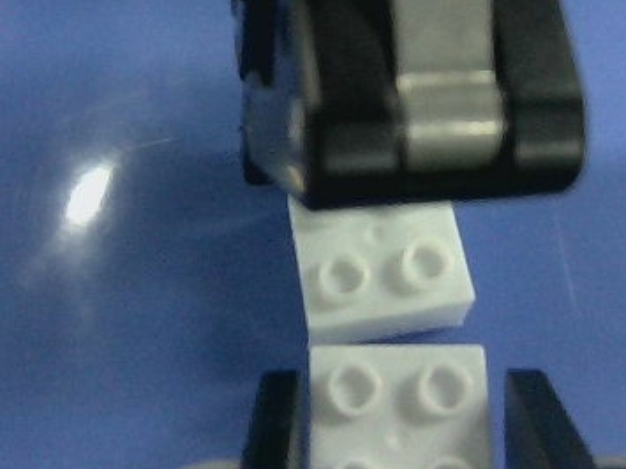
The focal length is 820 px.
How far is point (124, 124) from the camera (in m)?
0.19
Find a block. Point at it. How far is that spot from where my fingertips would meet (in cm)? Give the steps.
Where the fingertips would meet: pixel (403, 420), depth ≈ 16.0 cm
Block: pixel (399, 413), depth ≈ 14.1 cm
Forward = object depth - fingertip depth = 14.1 - 16.0 = -1.9 cm
Right of the fingertips ≈ -0.2 cm
Down from the fingertips ≈ -0.8 cm
Total distance = √(forward² + right² + down²) = √((-1.9)² + (-0.2)² + (-0.8)²) = 2.1 cm
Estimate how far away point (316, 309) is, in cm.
15.2
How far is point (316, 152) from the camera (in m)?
0.07
